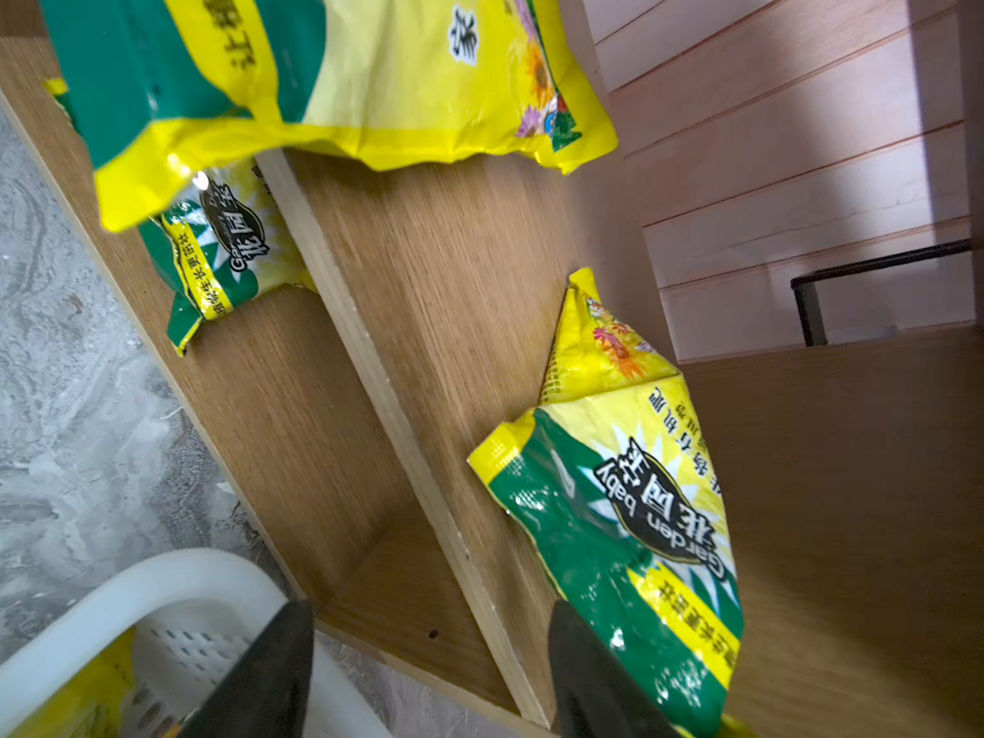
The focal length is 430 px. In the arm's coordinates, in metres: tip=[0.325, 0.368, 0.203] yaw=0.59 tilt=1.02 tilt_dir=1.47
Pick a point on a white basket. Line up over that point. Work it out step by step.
White basket: pixel (197, 600)
Spot straight below the gripper: (264, 576)
Error right in the image ≈ -0.020 m
Error up in the image ≈ -0.005 m
Image right, in the arm's axes = (cos(yaw), sin(yaw)) = (cos(0.59), sin(0.59)) = (0.831, 0.556)
Image up, in the arm's axes = (-sin(yaw), cos(yaw)) = (-0.556, 0.831)
Move = error right × image right + error up × image up = -0.020 × (0.831, 0.556) + (-0.005) × (-0.556, 0.831) = (-0.014, -0.015) m
New position = tip + move = (0.325, 0.368) + (-0.014, -0.015) = (0.311, 0.353) m
Distance to move = √((-0.014)² + (-0.015)²) = 0.021 m
Lined up to begin with (within 0.02 m)? 0.021 ≥ 0.02, so no
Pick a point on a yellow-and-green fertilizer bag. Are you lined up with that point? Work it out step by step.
Yellow-and-green fertilizer bag: pixel (598, 470)
Spot straight below the gripper: (264, 576)
Error right in the image ≈ 0.060 m
Error up in the image ≈ 0.034 m
Image right, in the arm's axes = (cos(yaw), sin(yaw)) = (cos(0.59), sin(0.59)) = (0.831, 0.556)
Image up, in the arm's axes = (-sin(yaw), cos(yaw)) = (-0.556, 0.831)
Move = error right × image right + error up × image up = 0.060 × (0.831, 0.556) + 0.034 × (-0.556, 0.831) = (0.031, 0.062) m
New position = tip + move = (0.325, 0.368) + (0.031, 0.062) = (0.356, 0.430) m
Distance to move = √(0.031² + 0.062²) = 0.069 m
Lined up (within 0.02 m)? 0.069 ≥ 0.02, so no
